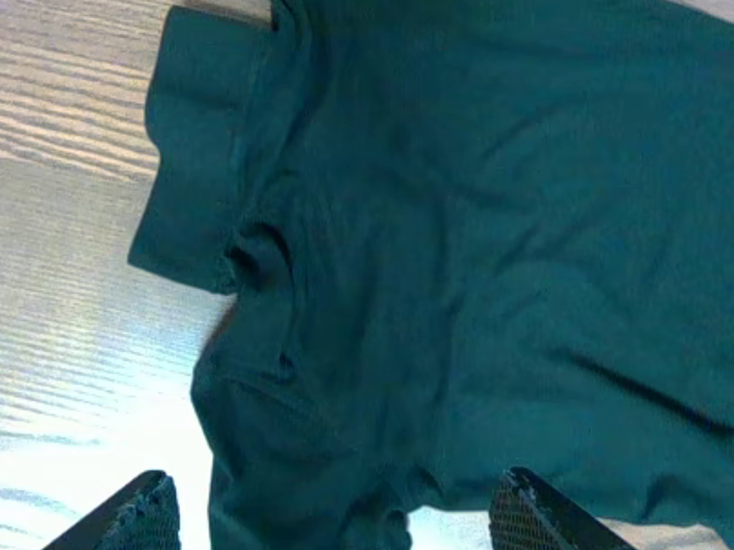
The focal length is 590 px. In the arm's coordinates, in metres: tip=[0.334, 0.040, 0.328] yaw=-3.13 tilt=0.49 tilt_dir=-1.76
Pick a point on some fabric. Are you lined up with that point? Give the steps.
Fabric: pixel (536, 193)
Going straight down, the gripper lands at: (284, 346)
Gap right in the picture ≈ 0.189 m
Gap up in the picture ≈ 0.116 m
Picture right, in the arm's axes = (cos(yaw), sin(yaw)) = (cos(-3.13), sin(-3.13)) = (-1.000, -0.012)
Picture up, in the arm's axes = (-sin(yaw), cos(yaw)) = (0.012, -1.000)
Move = gap right × picture right + gap up × picture up = 0.189 × (-1.000, -0.012) + 0.116 × (0.012, -1.000) = (-0.188, -0.118) m
Target = tip + move = (0.334, 0.040) + (-0.188, -0.118) = (0.146, -0.078) m
Length of the move = √((-0.188)² + (-0.118)²) = 0.222 m
Lined up (within 0.02 m)? 0.222 ≥ 0.02, so no
